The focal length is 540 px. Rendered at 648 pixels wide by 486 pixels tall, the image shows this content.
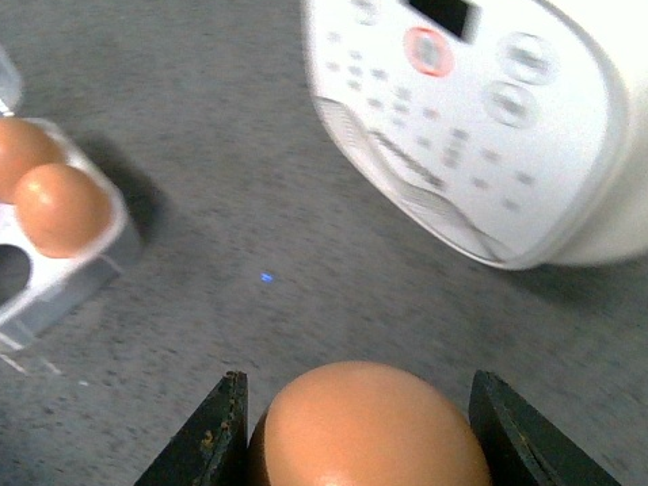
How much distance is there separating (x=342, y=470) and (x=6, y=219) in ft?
0.817

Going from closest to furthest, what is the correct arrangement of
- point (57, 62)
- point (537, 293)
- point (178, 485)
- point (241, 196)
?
point (178, 485), point (537, 293), point (241, 196), point (57, 62)

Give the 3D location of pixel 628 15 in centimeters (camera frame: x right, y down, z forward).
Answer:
(7.6, -5.7, 13.9)

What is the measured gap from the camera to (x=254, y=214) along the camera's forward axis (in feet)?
0.984

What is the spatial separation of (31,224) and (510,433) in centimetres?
22.7

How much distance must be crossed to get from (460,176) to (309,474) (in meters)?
0.174

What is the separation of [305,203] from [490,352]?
125mm

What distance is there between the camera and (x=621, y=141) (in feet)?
0.541

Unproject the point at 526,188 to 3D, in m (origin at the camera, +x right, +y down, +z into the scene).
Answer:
(0.076, -0.020, 0.206)

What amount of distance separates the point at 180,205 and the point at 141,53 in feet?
0.441

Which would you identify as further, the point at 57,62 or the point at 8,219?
the point at 57,62

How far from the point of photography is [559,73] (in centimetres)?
16.4

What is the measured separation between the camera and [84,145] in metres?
0.329

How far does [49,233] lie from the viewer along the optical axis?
0.778ft

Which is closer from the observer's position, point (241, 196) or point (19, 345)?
point (19, 345)

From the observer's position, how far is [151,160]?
1.053 ft

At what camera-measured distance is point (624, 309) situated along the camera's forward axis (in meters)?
0.262

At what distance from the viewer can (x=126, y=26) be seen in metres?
0.386

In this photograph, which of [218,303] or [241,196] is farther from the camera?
[241,196]

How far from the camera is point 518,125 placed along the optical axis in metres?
0.190

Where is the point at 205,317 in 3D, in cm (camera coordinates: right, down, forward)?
(-6.0, 3.8, 26.8)

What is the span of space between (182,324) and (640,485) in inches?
8.46

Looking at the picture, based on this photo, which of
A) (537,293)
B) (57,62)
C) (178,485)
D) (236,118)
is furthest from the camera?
(57,62)
